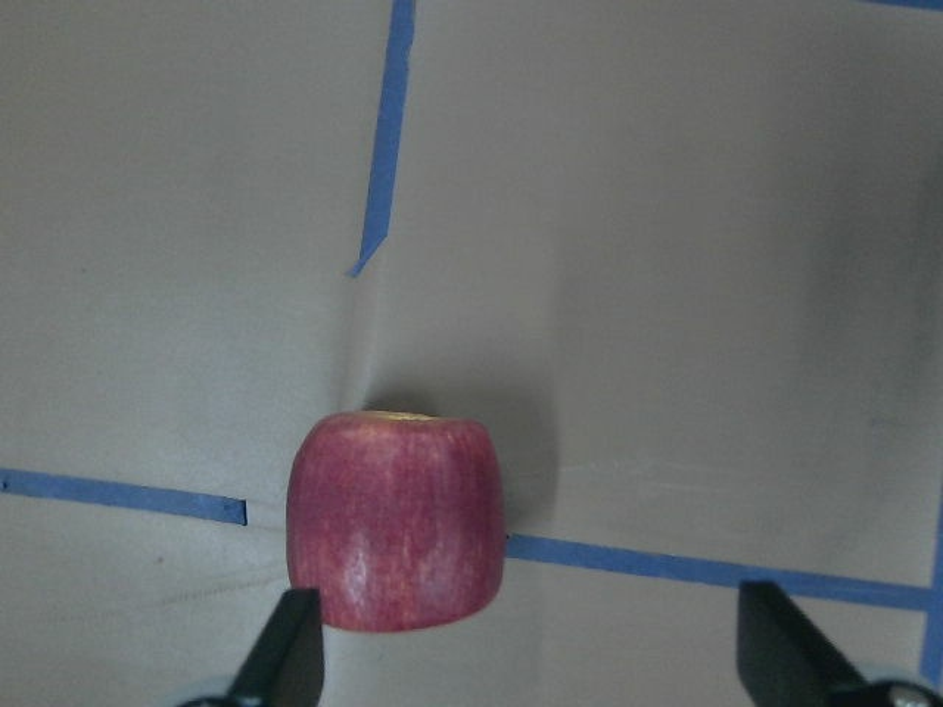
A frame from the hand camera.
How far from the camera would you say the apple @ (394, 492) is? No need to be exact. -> 9 inches
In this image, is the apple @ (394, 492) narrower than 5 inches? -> yes
